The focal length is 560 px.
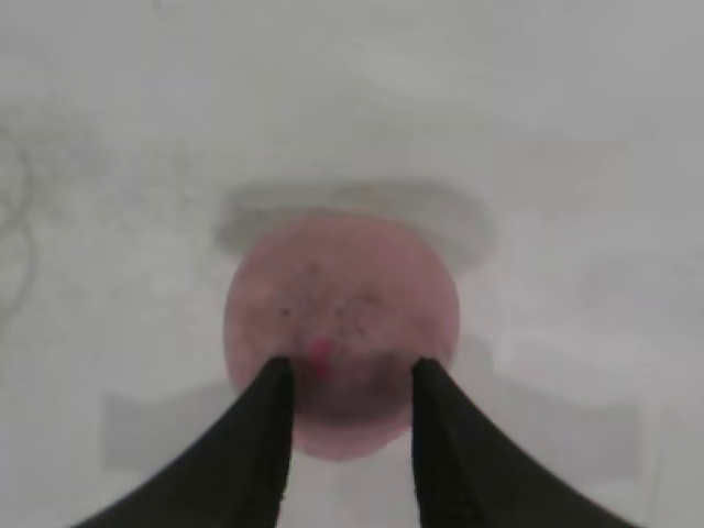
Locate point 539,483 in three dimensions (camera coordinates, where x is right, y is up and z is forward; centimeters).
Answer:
(2.5, -3.1, 7.6)

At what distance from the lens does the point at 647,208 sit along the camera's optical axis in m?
0.170

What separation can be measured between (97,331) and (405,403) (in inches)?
3.96

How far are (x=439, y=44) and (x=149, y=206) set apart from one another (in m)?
0.102

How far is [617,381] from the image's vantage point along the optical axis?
0.562 ft

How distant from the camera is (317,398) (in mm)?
129

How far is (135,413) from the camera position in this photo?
6.83 inches

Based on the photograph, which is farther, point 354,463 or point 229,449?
point 354,463

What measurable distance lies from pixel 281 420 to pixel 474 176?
3.99 inches

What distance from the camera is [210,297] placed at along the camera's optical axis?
0.572 ft

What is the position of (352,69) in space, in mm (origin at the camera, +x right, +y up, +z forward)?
(-1, 56, 174)

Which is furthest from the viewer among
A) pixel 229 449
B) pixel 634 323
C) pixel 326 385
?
pixel 634 323

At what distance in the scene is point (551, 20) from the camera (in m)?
0.172

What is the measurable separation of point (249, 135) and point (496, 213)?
3.13 inches

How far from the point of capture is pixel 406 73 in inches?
6.81

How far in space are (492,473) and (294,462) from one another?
0.108 m

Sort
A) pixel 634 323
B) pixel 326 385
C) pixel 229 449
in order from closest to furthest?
pixel 229 449 < pixel 326 385 < pixel 634 323

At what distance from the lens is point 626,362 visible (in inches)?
6.73

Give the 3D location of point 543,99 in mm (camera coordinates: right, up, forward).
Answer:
(57, 46, 172)

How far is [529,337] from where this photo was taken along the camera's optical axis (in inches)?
6.80

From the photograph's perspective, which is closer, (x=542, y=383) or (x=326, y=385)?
(x=326, y=385)

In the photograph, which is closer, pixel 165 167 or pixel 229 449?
pixel 229 449

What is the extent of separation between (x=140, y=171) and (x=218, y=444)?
114mm
